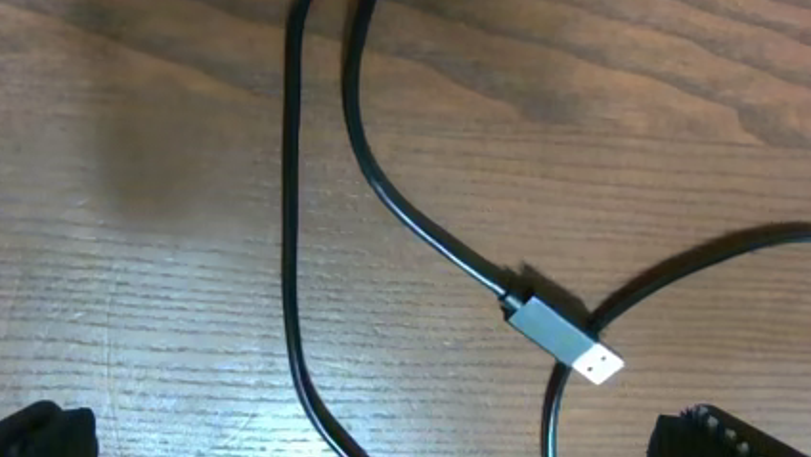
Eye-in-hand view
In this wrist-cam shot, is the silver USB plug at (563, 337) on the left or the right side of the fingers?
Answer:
Looks like right.
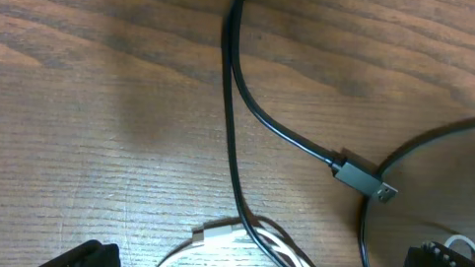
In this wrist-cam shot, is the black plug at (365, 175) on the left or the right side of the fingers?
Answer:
Looks like right.
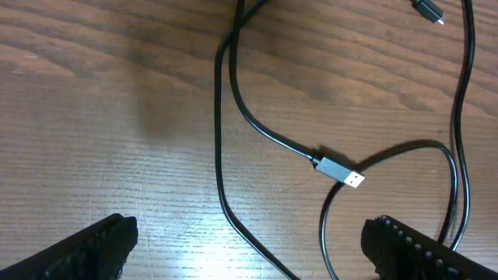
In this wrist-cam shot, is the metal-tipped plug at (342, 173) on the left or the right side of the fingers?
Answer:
Looks like right.
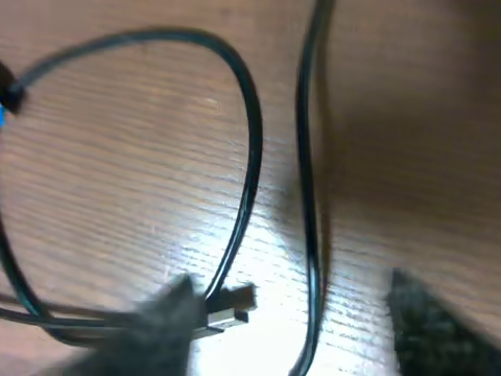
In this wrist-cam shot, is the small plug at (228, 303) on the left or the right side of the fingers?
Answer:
Looks like left.
